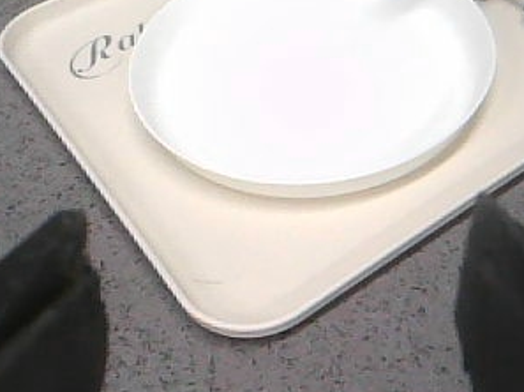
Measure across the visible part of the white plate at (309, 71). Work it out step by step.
Physical span ≈ 18.1 cm
Opposite edges: (129, 84), (495, 62)
Apparent span = sqrt((495 - 129)^2 + (84 - 62)^2) = 367 px
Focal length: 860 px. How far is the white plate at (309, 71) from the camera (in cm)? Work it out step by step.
Depth = focal length * physical span / apparent span = 860 * 18.1 / 367 = 42.4 cm
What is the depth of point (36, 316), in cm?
9.0
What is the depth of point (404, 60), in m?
0.447
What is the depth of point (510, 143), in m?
0.399
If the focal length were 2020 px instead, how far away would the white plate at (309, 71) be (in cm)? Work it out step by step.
Depth = focal length * physical span / apparent span = 2020 * 18.1 / 367 = 99.6 cm
